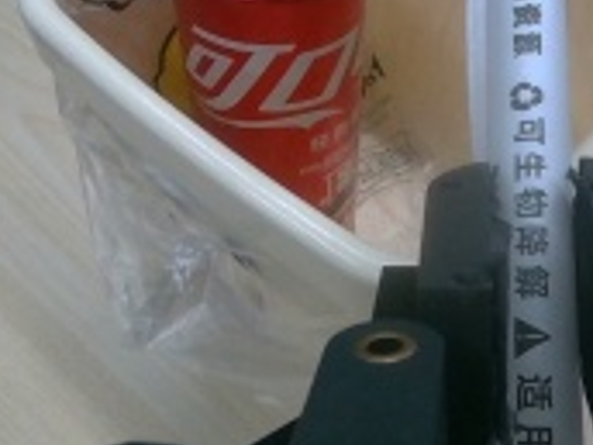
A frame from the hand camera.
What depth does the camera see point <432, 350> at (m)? About 0.070 meters from the camera.
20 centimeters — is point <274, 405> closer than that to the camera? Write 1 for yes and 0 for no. 0
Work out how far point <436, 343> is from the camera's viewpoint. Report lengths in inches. Depth: 2.8 inches.
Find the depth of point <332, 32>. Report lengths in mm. I'd estimate 211 millimeters.
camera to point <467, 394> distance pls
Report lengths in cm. 7.8 centimeters, roughly.
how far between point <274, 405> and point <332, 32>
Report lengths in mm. That's roughly 148 millimeters.
